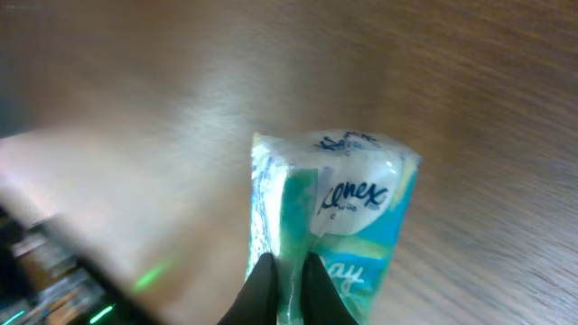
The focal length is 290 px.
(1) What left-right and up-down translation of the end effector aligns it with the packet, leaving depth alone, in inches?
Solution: Right: 0.5 in and up: 1.4 in
